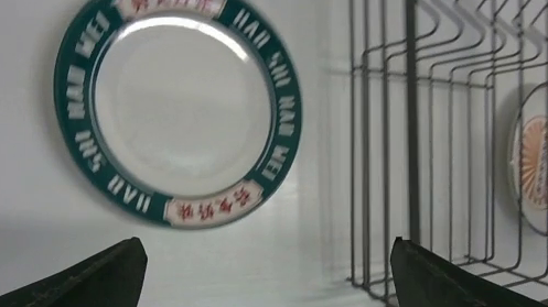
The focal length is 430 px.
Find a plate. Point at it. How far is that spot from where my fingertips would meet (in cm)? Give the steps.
Where the fingertips would meet: at (265, 247), depth: about 14.9 cm
Plate: at (176, 91), depth: about 31.2 cm
Ahead = object depth - fingertip depth = 31.2 - 14.9 = 16.3 cm
Right of the fingertips: about -7.2 cm
Down from the fingertips: about -9.3 cm
Total distance = sqrt(ahead^2 + right^2 + down^2) = sqrt(16.3^2 + (-7.2)^2 + (-9.3)^2) = 20.1 cm
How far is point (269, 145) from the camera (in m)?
0.349
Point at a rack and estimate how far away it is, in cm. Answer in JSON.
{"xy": [455, 11], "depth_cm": 47.1}
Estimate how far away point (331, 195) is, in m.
0.389
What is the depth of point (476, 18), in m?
0.491
